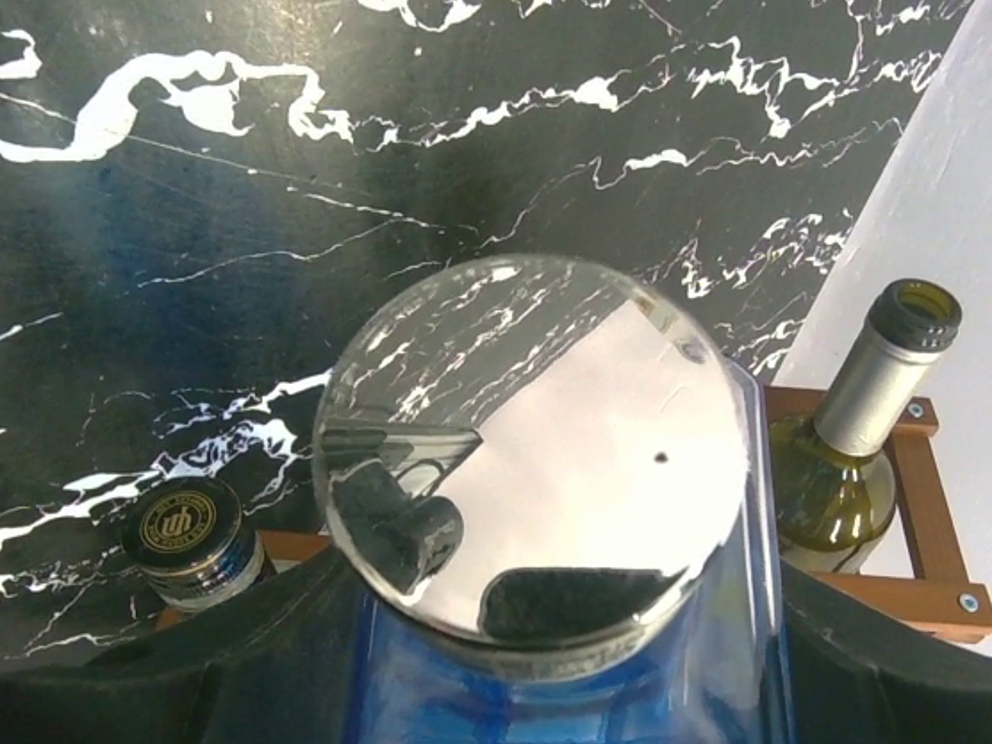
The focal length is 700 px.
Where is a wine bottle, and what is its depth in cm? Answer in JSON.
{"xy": [832, 473], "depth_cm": 29.1}
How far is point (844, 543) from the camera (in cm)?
30.3
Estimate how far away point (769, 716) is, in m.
0.089
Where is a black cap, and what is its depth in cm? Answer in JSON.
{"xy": [916, 313], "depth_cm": 23.4}
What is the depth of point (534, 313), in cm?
9.8
